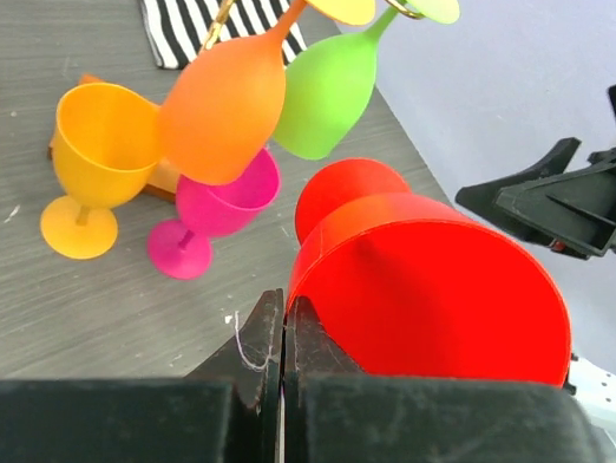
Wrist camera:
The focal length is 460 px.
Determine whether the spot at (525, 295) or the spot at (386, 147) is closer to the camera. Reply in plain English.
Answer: The spot at (525, 295) is the nearer one.
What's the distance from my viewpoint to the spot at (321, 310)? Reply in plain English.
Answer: I'd estimate 17.3 centimetres.
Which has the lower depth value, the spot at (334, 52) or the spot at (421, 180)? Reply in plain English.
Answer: The spot at (334, 52) sits closer.
